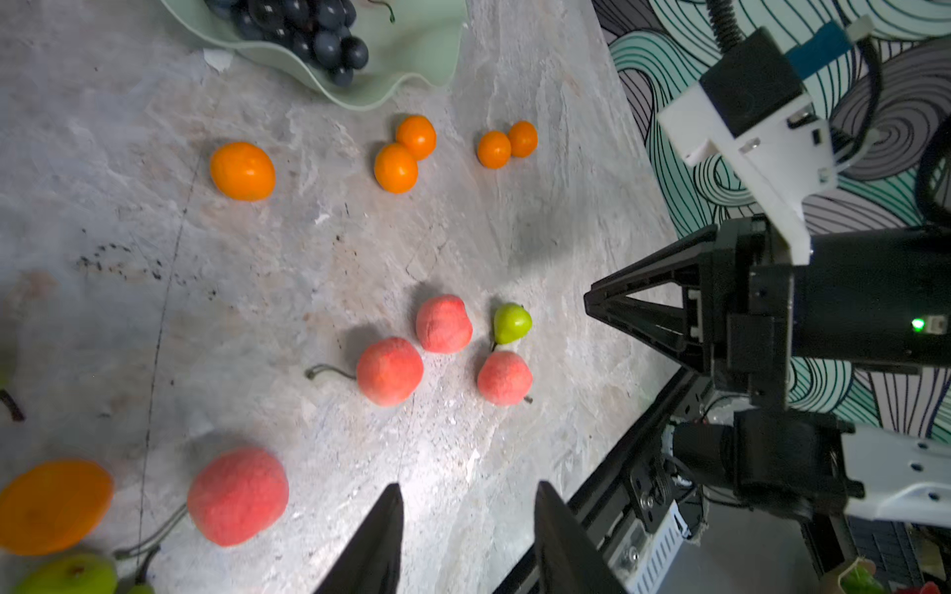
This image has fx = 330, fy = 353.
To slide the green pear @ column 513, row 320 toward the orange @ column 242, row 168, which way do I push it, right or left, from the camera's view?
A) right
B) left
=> B
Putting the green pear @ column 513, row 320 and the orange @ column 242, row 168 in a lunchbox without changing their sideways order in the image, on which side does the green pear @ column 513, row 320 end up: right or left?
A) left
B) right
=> B
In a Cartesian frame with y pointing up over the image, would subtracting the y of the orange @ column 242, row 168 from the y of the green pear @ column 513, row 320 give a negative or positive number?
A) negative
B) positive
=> A
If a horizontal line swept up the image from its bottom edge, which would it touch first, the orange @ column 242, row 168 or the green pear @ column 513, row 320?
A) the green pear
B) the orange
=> A
